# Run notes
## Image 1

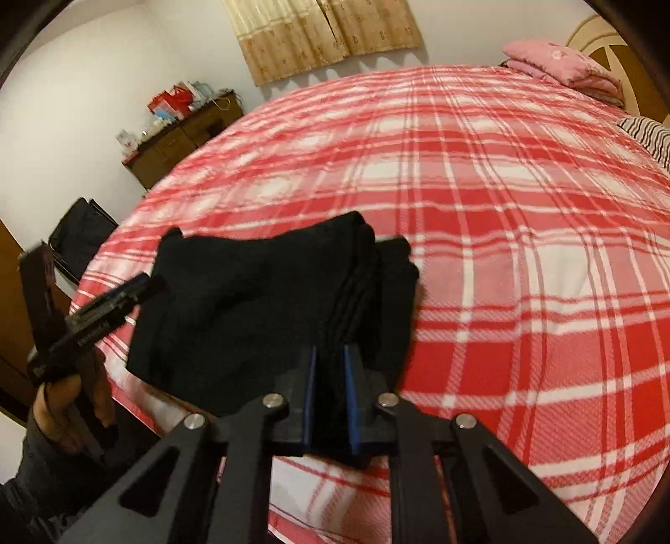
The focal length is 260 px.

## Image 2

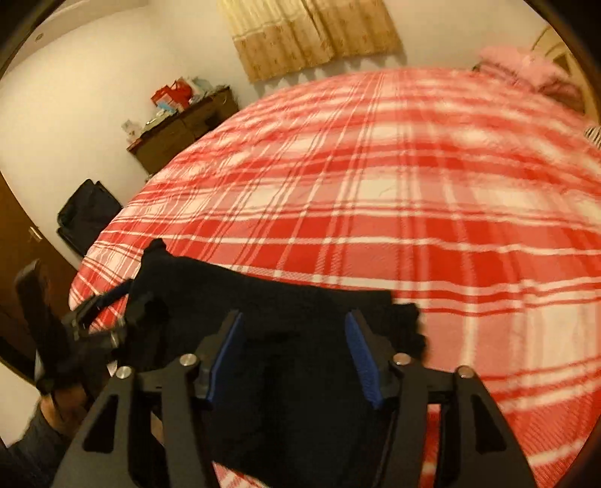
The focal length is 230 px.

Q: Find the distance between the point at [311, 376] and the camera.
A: ~11.7 centimeters
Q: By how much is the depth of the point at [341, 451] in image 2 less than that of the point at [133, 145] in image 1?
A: 135.4 centimeters
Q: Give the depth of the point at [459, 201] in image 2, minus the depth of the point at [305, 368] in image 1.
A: 8.0 centimeters
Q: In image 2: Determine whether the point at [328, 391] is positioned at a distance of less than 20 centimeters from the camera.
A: yep
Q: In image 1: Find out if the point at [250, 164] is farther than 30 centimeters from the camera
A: yep
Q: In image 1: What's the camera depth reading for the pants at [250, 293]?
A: ~18.0 centimeters
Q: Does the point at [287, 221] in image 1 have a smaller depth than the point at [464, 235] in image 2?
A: nope
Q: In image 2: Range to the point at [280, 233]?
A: ~24.8 centimeters
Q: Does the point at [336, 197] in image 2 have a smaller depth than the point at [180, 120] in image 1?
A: yep
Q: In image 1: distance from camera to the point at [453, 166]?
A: ~24.3 centimeters
